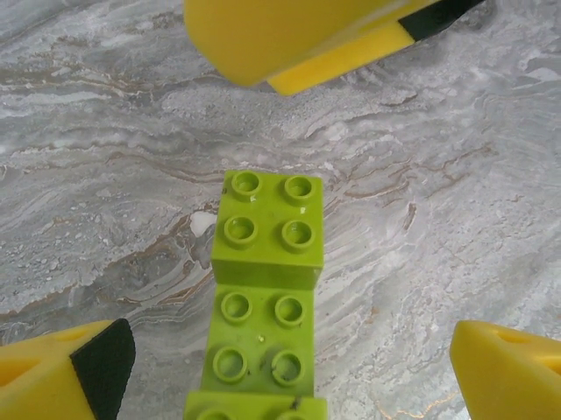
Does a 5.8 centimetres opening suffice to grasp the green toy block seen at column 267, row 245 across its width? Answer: yes
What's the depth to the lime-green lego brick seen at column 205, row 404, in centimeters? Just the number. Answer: 8
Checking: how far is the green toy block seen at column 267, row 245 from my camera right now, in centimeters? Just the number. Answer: 10
